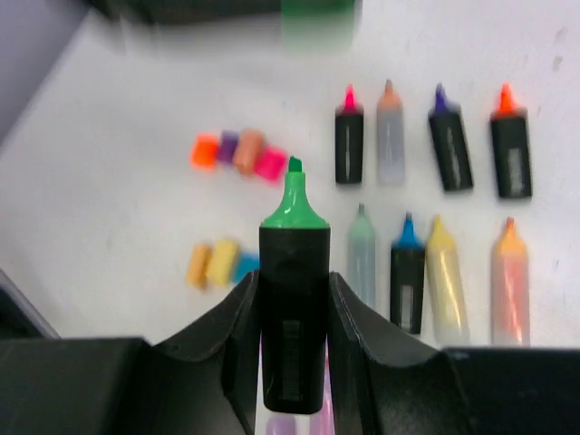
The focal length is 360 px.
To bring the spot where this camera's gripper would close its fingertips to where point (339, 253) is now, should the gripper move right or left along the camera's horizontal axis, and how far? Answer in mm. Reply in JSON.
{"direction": "right", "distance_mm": 41}

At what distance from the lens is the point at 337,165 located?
1.121 feet

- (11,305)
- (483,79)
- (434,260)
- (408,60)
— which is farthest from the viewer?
(11,305)

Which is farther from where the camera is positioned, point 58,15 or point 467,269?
point 58,15

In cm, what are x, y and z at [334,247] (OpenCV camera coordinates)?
(3.5, 2.3, 33.5)

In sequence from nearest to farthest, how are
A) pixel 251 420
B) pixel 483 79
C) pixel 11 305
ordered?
pixel 251 420 < pixel 483 79 < pixel 11 305

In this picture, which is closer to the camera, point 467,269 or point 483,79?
point 467,269

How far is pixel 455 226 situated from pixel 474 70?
155mm

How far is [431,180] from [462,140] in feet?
0.142

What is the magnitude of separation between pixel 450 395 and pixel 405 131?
0.336 m

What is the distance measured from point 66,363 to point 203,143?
0.401 m

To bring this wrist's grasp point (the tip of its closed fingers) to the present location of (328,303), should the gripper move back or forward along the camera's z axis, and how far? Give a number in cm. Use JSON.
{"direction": "back", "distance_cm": 2.8}

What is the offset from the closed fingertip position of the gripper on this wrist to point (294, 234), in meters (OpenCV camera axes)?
(0.000, -0.014, -0.021)

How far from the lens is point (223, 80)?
430 millimetres

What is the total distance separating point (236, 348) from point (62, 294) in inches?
17.46

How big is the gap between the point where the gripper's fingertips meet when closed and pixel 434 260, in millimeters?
187

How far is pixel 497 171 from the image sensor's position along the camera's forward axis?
29.8cm

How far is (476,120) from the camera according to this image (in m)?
0.324

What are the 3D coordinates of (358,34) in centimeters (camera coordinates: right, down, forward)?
(6.7, -20.6, 38.7)

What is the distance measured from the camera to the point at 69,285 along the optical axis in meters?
0.423

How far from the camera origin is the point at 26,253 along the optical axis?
1.509 ft

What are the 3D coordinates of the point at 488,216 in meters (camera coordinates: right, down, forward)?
(0.163, -0.006, 0.301)

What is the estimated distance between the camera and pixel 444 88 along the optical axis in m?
0.341

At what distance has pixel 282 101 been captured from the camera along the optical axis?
1.295 feet

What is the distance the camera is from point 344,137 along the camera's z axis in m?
0.342

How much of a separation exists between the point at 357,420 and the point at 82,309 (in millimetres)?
434

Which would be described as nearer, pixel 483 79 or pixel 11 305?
pixel 483 79
